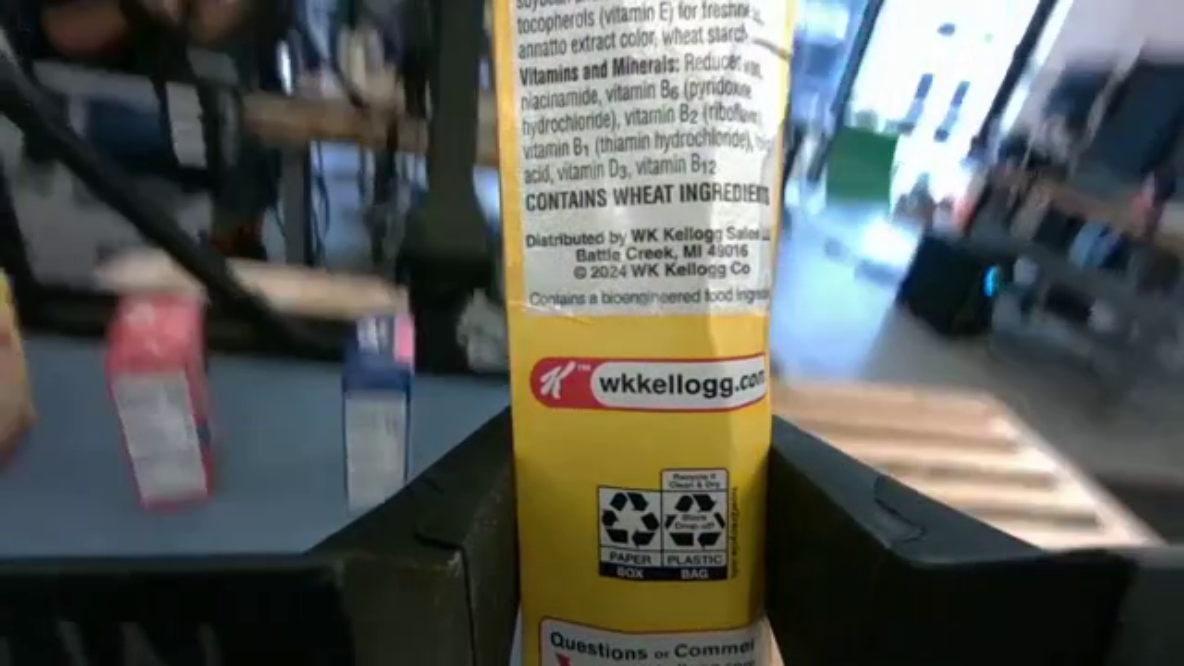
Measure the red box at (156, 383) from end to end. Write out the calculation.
Actual span ≈ 13.7 cm
Edges: (152, 297), (164, 506)
Span in the image = √((164 − 152)² + (506 − 297)²) = 209 px
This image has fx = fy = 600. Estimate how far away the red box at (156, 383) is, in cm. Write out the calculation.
Depth = focal length × actual span ÷ span in the image = 600 × 13.7 ÷ 209 = 39.3 cm
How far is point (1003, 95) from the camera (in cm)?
381.1
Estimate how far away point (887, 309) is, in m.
3.47
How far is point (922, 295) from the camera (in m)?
3.34
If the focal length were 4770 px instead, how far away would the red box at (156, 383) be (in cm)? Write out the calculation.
Depth = focal length × actual span ÷ span in the image = 4770 × 13.7 ÷ 209 = 312.7 cm
